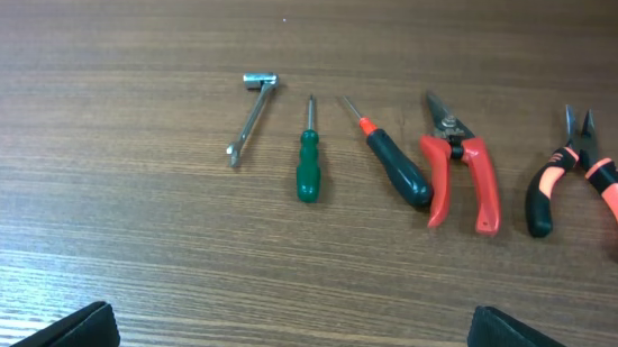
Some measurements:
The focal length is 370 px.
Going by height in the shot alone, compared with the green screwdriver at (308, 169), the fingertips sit lower.
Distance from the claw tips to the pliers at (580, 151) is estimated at 12 in.
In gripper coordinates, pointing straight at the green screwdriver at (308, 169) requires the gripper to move down.
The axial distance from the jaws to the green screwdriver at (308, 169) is 7 in.
